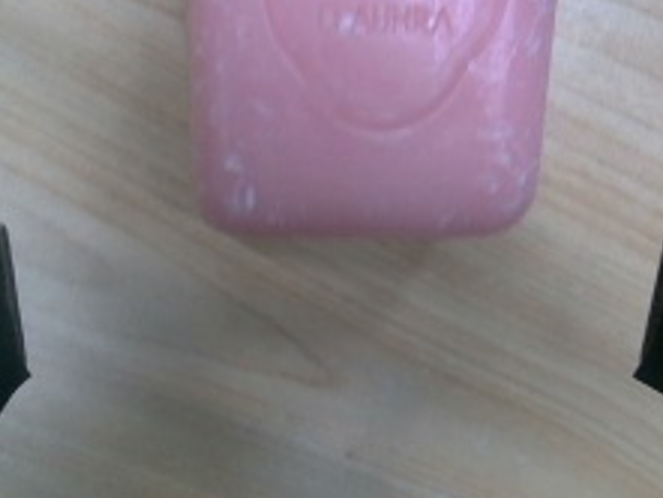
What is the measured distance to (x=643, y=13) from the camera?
0.117 meters

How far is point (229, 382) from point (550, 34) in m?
0.084

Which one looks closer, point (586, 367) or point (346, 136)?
point (346, 136)

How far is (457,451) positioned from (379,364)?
0.027 meters

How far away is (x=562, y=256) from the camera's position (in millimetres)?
129

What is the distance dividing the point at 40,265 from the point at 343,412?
65mm

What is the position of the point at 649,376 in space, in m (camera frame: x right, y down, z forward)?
(0.044, 0.018, 0.093)

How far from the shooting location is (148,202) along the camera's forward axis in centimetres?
11.6

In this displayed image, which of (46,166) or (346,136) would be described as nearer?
(346,136)

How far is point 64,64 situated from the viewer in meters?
0.108

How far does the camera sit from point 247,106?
0.086 meters

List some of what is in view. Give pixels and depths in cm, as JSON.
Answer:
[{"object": "pink rectangular soap bar", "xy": [379, 49], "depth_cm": 8.6}]

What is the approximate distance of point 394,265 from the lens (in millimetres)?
126

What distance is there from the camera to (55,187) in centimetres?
11.3

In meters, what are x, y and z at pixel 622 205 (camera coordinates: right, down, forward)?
(0.056, -0.008, 0.128)

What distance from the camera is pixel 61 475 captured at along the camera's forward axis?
130 mm

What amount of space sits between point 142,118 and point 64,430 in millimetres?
64

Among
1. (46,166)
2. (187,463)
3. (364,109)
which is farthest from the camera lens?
(187,463)
